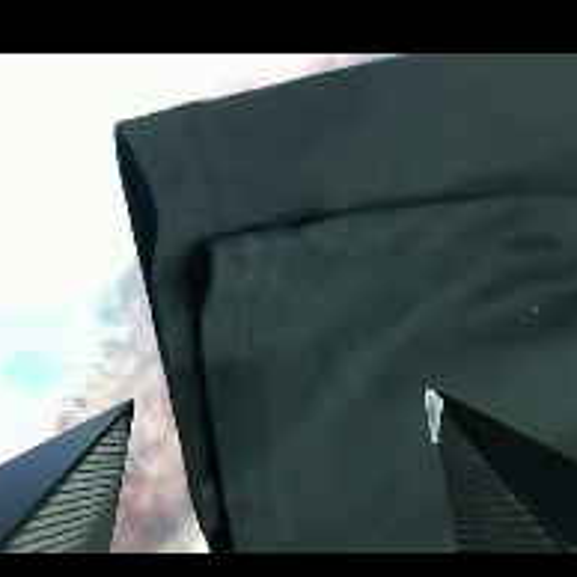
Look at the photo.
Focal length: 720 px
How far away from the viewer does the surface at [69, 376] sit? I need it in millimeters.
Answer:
204 mm
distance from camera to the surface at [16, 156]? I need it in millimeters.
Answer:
180 mm
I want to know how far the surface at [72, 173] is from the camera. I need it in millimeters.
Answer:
186 mm
